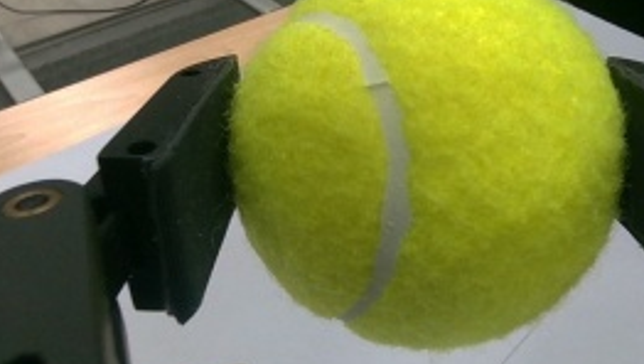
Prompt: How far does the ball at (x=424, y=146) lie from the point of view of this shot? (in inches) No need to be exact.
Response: It's roughly 3 in from the lens.

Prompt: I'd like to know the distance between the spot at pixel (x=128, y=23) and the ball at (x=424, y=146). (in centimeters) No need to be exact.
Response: Roughly 203 cm in a straight line.

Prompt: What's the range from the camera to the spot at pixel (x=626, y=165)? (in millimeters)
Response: Approximately 92 mm.

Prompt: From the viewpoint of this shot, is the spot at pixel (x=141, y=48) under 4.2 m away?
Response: Yes

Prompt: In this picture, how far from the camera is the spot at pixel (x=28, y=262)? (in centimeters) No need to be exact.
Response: About 7 cm.

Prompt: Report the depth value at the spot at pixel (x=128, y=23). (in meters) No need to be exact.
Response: 1.91 m, roughly.

